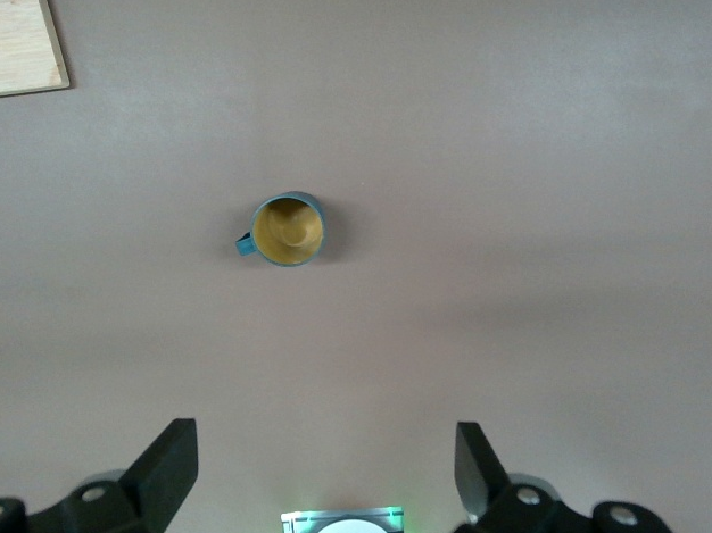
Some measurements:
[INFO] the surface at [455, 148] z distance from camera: 57.0 centimetres
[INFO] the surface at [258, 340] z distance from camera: 62.7 centimetres
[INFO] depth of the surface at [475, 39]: 53.8 centimetres
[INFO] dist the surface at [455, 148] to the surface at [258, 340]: 37.6 centimetres
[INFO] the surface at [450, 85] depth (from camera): 55.1 centimetres
